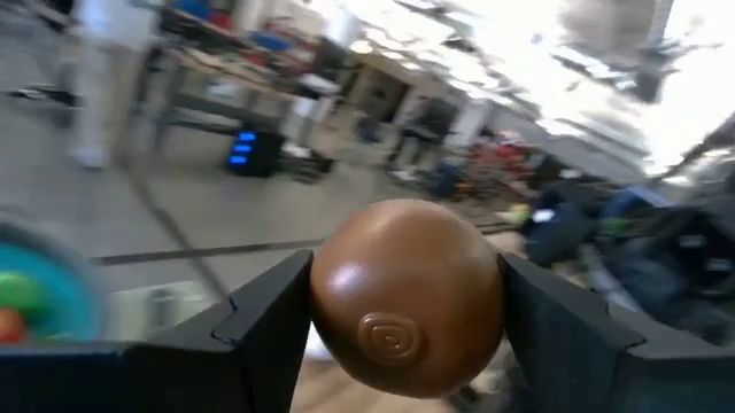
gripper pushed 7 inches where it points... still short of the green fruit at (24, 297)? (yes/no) no
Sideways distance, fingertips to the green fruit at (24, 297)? 9.1 inches to the left
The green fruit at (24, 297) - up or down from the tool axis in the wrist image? down
